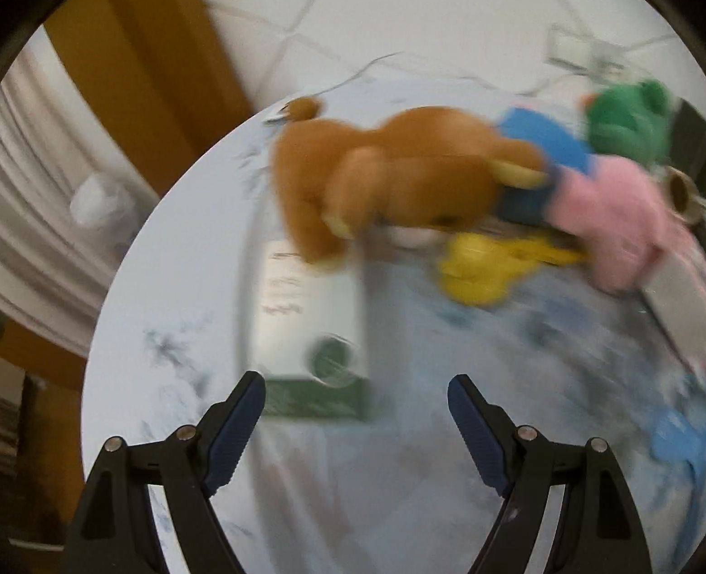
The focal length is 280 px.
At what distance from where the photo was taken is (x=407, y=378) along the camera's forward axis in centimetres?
18.3

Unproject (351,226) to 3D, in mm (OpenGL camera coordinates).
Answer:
(-1, 35, -157)

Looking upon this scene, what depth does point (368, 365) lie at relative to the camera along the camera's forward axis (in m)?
0.19

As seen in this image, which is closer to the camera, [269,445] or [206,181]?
[269,445]

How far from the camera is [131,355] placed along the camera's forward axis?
242 mm

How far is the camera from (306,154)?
0.16 m

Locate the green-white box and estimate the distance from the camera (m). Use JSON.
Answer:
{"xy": [310, 331], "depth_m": 0.179}

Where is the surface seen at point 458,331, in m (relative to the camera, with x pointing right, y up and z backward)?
(0.077, -0.032, -0.191)

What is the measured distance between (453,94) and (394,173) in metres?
0.36

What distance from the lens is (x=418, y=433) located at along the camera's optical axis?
0.16 metres

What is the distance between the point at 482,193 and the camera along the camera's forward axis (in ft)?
0.52

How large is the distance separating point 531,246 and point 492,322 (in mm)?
78

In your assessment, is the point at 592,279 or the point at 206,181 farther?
the point at 206,181

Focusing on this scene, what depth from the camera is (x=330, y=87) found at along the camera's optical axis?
17.88 inches

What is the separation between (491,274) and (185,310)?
284 mm

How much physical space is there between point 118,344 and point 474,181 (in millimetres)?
408

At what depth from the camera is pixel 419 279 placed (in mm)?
217

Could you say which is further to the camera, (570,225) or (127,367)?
(127,367)
